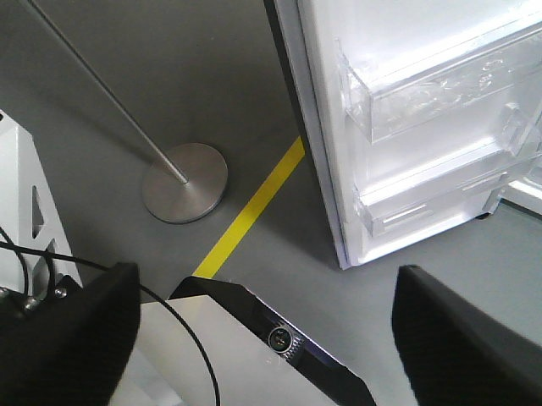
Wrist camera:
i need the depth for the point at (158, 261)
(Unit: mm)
Approximately 1215 mm

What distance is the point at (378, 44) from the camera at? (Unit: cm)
Approximately 43.4 cm

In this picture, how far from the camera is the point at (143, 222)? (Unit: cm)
Approximately 129.4 cm

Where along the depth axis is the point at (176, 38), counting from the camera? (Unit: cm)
Approximately 168.3 cm

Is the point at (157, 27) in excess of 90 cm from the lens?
Yes

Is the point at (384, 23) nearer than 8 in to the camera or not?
No

